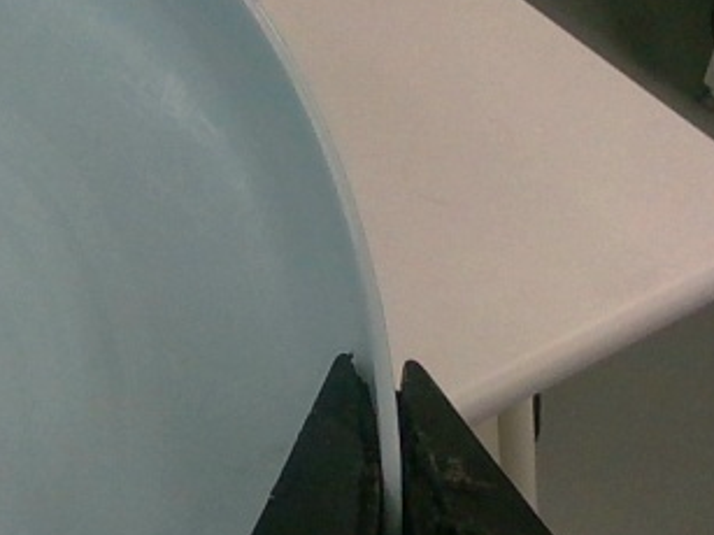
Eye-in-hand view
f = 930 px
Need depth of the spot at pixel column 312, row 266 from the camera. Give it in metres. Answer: 0.095 m or so.
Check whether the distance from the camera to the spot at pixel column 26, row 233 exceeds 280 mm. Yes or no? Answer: No
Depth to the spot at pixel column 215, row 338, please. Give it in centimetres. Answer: I'd say 11.3 cm.
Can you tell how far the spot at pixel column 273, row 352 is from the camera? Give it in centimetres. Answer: Around 10.3 cm.
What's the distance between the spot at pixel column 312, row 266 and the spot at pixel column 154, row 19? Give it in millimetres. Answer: Just about 44 mm.
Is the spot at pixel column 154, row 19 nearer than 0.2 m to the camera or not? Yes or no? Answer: Yes
